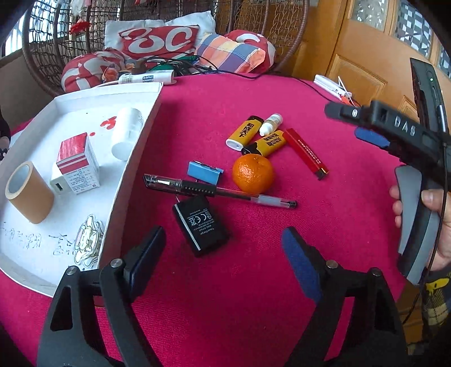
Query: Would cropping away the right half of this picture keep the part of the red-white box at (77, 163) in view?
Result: Yes
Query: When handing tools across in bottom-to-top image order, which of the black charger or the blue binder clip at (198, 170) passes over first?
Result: The black charger
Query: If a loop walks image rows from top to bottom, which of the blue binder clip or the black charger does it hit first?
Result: The blue binder clip
